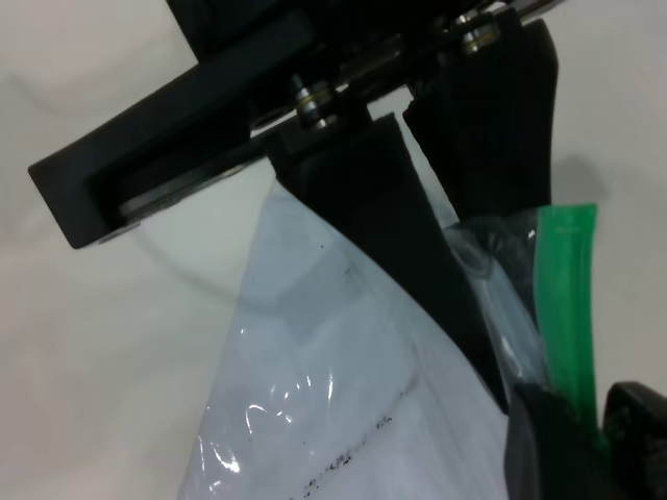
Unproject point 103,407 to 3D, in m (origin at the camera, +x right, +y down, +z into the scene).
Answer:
(-0.107, 0.073, 0.306)

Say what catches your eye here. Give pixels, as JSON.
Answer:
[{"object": "green zipper", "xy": [568, 302]}]

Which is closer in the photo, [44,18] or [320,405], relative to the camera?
[320,405]

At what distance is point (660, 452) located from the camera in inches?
4.17

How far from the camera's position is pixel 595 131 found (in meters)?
0.285

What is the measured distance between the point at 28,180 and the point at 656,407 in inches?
13.24

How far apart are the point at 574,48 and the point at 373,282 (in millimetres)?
145

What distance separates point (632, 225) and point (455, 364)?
0.311 feet

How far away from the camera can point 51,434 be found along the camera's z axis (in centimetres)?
30.9

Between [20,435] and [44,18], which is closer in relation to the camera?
[20,435]

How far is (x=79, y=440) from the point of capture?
0.998ft

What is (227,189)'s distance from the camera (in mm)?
322

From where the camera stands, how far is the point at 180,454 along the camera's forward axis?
0.290 m

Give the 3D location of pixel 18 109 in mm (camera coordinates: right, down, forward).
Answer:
(-179, -84, 370)

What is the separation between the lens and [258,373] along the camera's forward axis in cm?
29.2

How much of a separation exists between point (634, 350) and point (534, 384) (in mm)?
158

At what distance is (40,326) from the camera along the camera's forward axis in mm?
327
